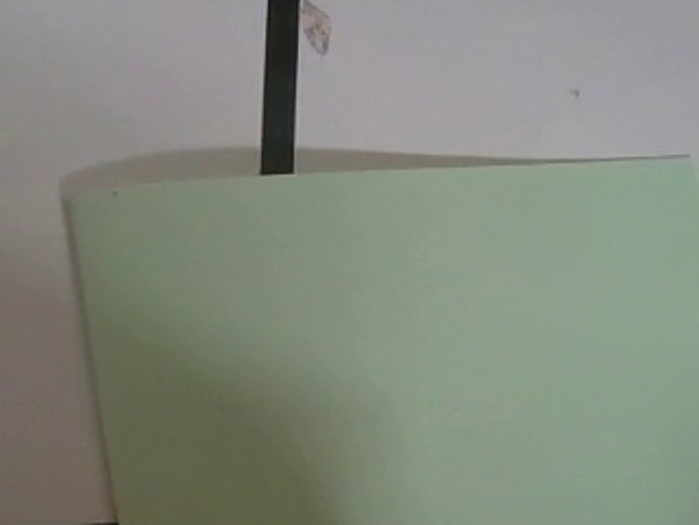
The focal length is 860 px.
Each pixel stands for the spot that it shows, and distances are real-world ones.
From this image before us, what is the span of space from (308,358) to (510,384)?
2.9 cm

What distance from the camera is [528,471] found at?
10.8cm

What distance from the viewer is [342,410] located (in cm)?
9.5

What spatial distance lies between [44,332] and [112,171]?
0.02 m

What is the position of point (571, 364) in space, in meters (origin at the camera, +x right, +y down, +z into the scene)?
(0.030, 0.014, 0.114)

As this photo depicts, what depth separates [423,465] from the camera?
0.327 feet

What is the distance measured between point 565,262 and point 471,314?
0.059 feet

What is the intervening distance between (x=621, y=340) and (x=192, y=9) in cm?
7.1

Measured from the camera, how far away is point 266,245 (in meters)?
0.09

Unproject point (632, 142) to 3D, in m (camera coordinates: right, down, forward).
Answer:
(0.041, -0.017, 0.126)

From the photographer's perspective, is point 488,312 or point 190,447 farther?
point 488,312

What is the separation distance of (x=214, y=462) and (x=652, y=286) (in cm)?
7.1

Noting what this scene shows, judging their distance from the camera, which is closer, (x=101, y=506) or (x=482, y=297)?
(x=101, y=506)

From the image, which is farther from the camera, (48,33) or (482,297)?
(482,297)

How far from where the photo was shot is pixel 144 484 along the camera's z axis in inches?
3.25

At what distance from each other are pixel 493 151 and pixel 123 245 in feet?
0.16

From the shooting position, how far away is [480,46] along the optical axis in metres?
0.11

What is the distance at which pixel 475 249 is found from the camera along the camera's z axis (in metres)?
0.11

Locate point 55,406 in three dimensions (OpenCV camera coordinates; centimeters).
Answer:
(-2.7, 1.3, 7.9)

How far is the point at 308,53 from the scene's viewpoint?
99 mm

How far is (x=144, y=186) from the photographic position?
0.09m
